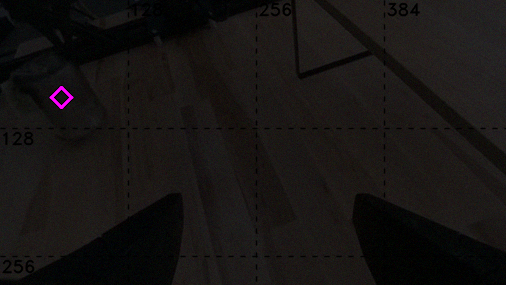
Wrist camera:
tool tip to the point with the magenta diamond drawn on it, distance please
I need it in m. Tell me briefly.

Estimated at 0.430m.

